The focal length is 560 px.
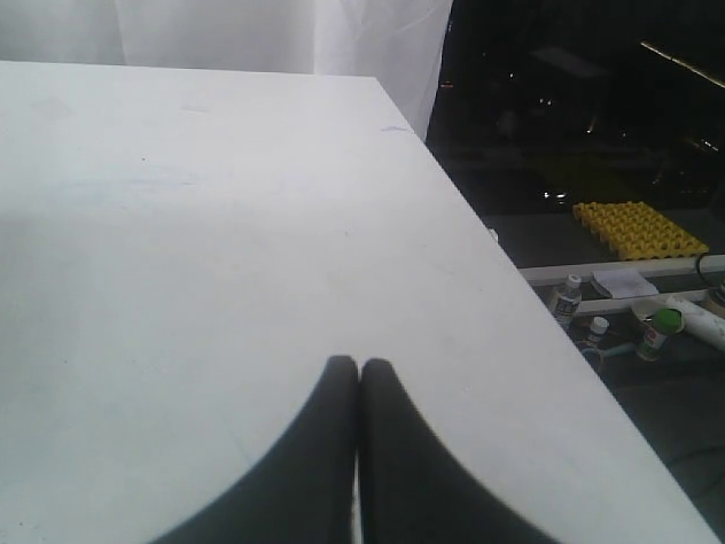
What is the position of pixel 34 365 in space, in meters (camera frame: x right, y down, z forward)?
(-0.179, 0.051, 0.313)

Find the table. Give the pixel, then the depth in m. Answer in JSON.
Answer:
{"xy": [168, 227], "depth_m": 0.428}

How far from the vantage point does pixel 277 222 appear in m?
0.452

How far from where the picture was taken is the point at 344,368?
0.111m

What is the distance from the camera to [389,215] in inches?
19.03

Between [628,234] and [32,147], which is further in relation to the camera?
[628,234]

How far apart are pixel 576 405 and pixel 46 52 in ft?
2.370

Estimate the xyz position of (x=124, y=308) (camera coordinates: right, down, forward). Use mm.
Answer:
(-149, 22, 356)

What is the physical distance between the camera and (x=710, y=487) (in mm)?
1373

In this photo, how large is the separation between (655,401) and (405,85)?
1186 mm

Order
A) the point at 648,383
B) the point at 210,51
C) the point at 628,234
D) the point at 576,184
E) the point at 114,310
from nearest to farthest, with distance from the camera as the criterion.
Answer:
the point at 114,310 < the point at 210,51 < the point at 648,383 < the point at 628,234 < the point at 576,184

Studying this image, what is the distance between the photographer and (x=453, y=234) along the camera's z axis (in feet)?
1.548

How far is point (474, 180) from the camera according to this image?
2384 mm

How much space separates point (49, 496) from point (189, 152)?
0.342 m

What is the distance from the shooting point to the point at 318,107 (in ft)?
2.133

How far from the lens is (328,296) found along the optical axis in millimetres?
389

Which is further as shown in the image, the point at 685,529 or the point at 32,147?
the point at 32,147

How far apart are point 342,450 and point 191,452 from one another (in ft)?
0.742
